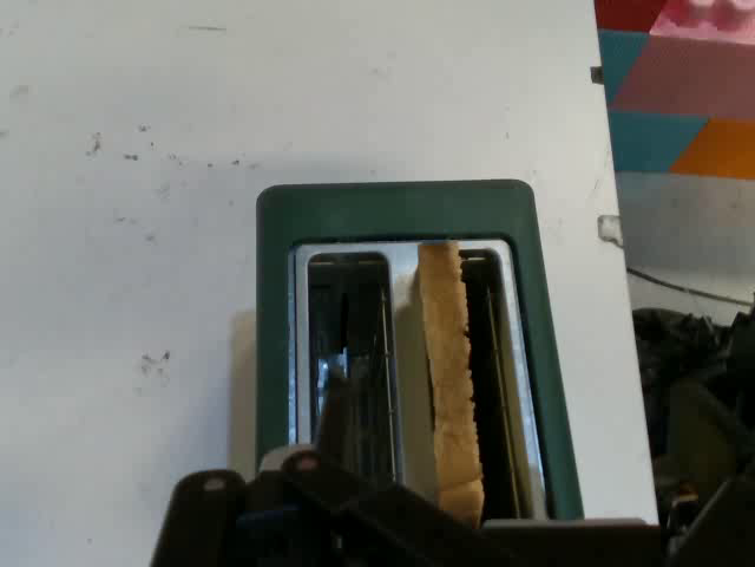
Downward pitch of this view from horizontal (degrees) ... 67 degrees
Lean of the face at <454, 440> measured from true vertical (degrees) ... 55 degrees
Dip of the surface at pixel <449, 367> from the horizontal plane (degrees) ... 10 degrees
